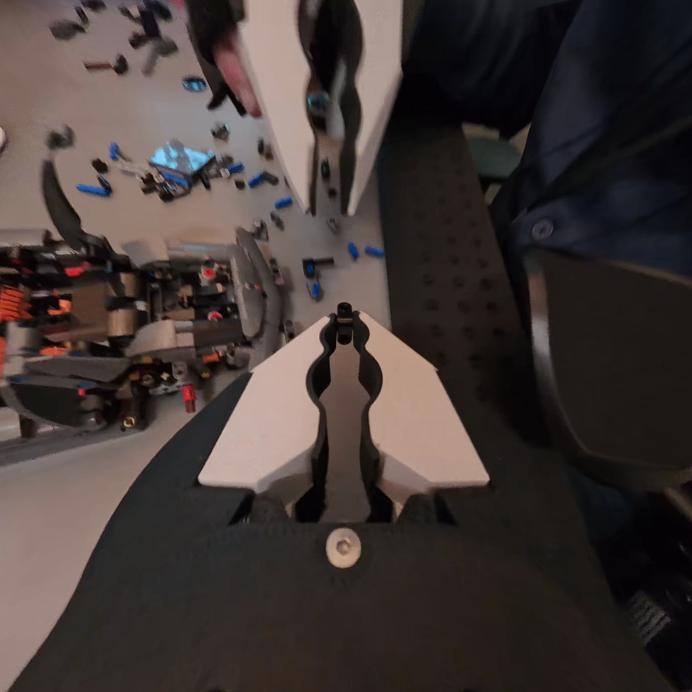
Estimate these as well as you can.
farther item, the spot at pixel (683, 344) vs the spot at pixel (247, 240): The spot at pixel (247, 240)
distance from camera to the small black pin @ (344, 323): 140mm
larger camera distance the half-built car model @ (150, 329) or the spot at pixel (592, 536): The spot at pixel (592, 536)
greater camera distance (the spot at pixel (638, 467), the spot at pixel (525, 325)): The spot at pixel (525, 325)
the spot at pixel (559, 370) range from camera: 118mm
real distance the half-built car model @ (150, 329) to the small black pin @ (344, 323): 98mm
